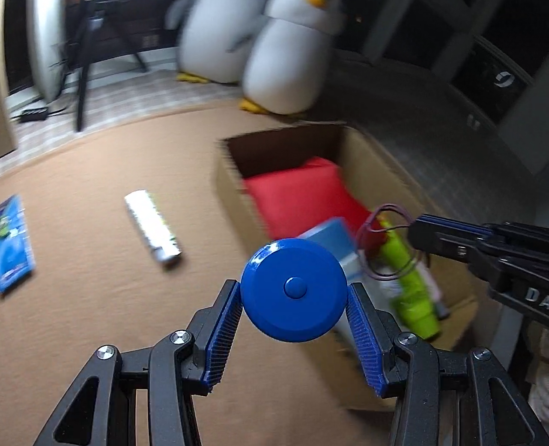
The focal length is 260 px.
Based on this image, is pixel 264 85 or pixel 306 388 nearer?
pixel 306 388

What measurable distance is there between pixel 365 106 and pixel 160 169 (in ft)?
1.467

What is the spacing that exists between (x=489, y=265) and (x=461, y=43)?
1524mm

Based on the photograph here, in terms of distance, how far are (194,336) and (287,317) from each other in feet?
0.145

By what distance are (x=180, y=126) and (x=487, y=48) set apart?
1.581 m

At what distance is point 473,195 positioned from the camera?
1.483ft

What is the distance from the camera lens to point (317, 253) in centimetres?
12.4

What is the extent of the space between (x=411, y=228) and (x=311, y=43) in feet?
0.909

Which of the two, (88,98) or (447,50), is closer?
(88,98)

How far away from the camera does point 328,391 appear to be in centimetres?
18.8

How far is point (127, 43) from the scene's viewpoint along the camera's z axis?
12.23 inches

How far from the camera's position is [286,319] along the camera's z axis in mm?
110

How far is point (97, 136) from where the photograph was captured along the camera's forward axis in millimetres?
276

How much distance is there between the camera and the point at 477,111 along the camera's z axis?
1019mm

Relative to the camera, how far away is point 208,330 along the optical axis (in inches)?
3.33

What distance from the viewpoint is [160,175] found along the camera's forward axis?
0.269 meters

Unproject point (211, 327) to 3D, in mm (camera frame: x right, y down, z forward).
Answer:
(-23, 37, 86)

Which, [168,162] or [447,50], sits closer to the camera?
[168,162]

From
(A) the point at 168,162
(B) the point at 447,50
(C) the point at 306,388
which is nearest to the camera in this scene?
(C) the point at 306,388

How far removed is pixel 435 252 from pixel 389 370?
9.1cm

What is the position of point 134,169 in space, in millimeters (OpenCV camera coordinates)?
(-159, -59, 264)

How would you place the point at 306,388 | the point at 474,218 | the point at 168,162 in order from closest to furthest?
the point at 306,388, the point at 168,162, the point at 474,218

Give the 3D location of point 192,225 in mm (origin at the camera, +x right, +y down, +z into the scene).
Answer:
(-80, 3, 246)
